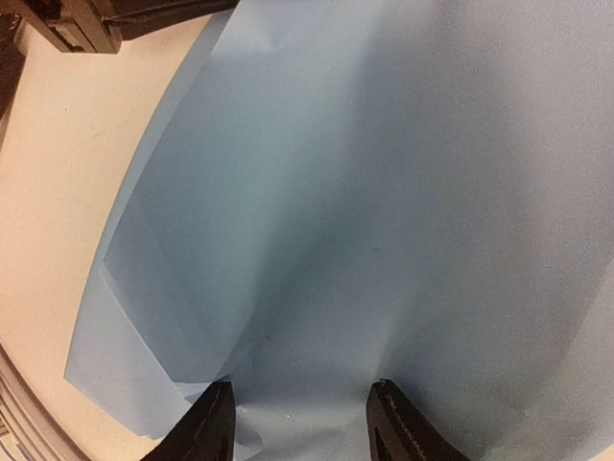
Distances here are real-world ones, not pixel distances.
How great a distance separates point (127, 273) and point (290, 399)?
0.303 feet

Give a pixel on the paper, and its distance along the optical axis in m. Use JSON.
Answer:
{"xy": [384, 173], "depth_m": 0.103}

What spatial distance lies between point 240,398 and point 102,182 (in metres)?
0.122

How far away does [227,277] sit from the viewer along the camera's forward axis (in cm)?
12.2

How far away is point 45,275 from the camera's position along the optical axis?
168mm

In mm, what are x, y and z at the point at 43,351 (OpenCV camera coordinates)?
(-181, 85, 175)

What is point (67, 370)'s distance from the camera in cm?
16.4

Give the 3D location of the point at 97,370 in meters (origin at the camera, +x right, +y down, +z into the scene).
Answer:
(-0.115, 0.079, 0.153)

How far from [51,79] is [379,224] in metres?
0.237

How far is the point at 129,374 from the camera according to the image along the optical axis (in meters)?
0.143

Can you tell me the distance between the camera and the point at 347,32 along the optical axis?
105 mm

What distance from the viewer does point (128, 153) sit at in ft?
0.459

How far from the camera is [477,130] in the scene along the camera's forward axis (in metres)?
0.092

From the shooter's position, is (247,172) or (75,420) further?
(75,420)

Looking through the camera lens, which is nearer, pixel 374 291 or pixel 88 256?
pixel 374 291

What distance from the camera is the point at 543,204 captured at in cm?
8.5

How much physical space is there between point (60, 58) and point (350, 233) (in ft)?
0.756

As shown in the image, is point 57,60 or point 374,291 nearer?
point 374,291
